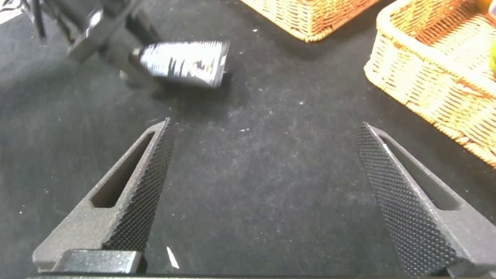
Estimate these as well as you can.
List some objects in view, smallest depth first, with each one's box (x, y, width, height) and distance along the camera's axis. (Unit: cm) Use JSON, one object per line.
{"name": "wicker basket", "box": [365, 0, 131, 167], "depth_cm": 20.8}
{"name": "wicker basket", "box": [241, 0, 137, 42], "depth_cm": 31.9}

